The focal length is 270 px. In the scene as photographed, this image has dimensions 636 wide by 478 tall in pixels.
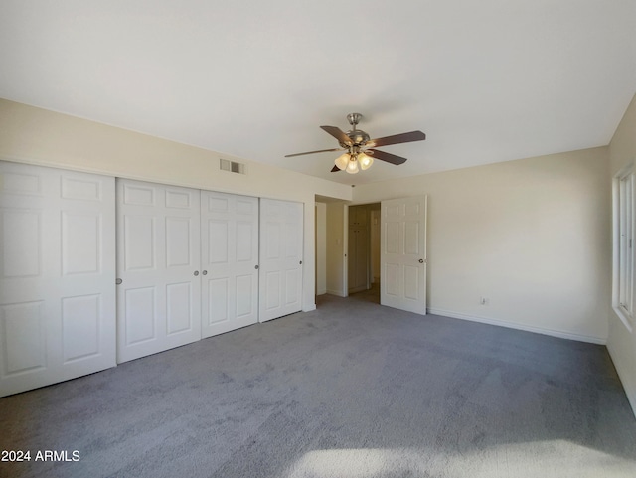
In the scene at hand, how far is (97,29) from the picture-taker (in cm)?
149

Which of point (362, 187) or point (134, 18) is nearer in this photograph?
point (134, 18)

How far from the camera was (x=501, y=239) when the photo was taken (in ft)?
13.1

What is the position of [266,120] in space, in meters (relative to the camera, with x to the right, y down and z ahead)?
(-0.50, -1.15, 2.62)

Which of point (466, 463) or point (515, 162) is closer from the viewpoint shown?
point (466, 463)

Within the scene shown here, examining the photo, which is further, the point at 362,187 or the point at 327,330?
the point at 362,187

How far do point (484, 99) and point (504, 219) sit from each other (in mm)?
2383

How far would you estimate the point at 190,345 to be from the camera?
3307 mm

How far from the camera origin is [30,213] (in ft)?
7.57

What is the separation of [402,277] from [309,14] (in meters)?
4.26

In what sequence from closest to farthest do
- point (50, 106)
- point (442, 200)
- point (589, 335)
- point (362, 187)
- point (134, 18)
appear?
point (134, 18)
point (50, 106)
point (589, 335)
point (442, 200)
point (362, 187)

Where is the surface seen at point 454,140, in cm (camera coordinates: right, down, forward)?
(159, -114, 314)

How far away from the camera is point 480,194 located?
4.16m

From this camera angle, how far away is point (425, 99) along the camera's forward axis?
7.23 feet

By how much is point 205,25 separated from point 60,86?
57.3 inches

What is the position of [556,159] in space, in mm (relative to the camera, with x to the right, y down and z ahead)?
(3151, -1053, 3580)

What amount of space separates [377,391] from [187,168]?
3141 mm

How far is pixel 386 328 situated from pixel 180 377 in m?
2.66

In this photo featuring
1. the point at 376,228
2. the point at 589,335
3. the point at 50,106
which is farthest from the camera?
the point at 376,228

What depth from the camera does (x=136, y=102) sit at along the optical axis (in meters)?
2.29

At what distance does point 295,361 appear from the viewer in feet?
9.47

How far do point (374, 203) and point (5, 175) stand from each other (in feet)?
17.3

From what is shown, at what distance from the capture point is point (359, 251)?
668cm
